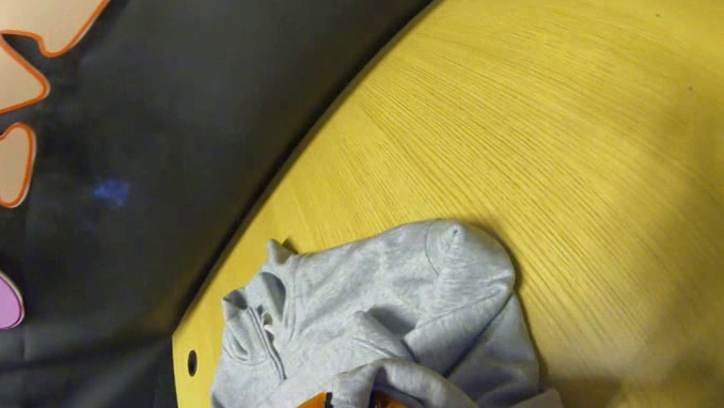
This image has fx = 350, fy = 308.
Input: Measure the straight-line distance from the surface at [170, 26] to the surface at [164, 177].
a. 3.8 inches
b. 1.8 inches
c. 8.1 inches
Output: c
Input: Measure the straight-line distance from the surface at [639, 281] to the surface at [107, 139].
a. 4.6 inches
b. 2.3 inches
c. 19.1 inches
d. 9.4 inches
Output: c
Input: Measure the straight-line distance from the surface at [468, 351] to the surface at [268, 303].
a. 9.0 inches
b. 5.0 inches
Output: a
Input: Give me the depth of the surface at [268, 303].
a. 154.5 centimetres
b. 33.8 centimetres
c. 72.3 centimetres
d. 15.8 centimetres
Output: b
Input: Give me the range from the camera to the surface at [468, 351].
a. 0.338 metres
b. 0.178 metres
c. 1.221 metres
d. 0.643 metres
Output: b
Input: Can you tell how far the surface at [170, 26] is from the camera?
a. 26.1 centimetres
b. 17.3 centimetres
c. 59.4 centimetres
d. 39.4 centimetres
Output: a
